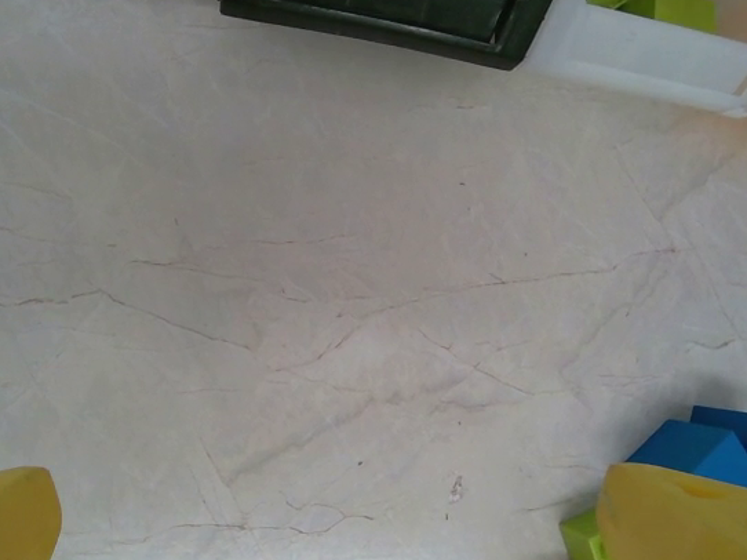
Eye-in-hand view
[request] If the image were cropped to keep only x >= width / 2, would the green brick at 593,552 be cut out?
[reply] No
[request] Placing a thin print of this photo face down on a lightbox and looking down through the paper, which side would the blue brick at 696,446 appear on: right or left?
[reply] Left
